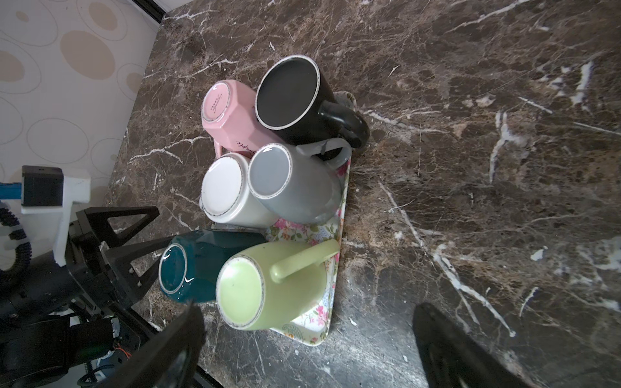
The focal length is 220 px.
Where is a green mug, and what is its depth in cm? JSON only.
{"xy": [270, 285], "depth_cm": 18.2}
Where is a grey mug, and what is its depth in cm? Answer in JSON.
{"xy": [294, 182], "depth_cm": 19.7}
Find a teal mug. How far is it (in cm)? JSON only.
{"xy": [195, 256], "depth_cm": 23.0}
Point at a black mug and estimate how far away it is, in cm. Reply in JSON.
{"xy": [298, 109], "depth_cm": 21.1}
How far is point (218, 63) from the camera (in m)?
0.47
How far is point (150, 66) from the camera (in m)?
0.62
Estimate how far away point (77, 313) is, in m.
0.42
